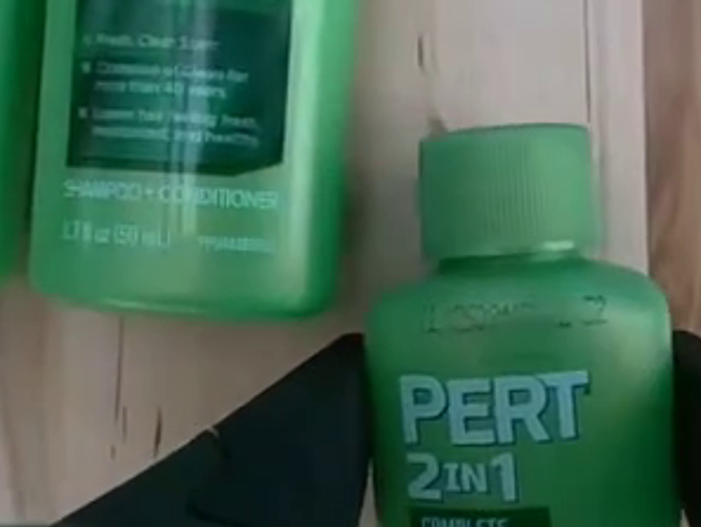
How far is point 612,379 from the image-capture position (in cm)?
8.1

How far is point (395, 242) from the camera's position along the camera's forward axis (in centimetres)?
11.0

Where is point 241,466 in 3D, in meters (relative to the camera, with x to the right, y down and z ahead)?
(-0.009, 0.017, 0.069)

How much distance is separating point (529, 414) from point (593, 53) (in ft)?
0.173

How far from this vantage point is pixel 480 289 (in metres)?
0.085

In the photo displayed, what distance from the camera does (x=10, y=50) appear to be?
10.4 centimetres

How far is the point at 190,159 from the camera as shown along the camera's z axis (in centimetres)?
8.8

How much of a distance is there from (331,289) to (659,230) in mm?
47

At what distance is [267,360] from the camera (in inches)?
4.48

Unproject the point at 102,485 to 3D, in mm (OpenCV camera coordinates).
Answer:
(-36, 32, 120)

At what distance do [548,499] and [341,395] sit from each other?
0.025 m

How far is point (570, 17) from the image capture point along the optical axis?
0.103 meters

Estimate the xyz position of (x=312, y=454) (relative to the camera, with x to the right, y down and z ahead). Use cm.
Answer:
(-0.3, 1.8, 7.5)

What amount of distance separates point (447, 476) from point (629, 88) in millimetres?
58

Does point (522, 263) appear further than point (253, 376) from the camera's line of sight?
No

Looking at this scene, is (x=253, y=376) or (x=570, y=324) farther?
(x=253, y=376)

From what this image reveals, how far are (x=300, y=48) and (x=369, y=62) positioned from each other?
0.075 ft

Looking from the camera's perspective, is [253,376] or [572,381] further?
[253,376]

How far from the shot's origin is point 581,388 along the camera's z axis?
0.081 m

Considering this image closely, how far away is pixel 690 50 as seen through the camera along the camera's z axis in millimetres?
101
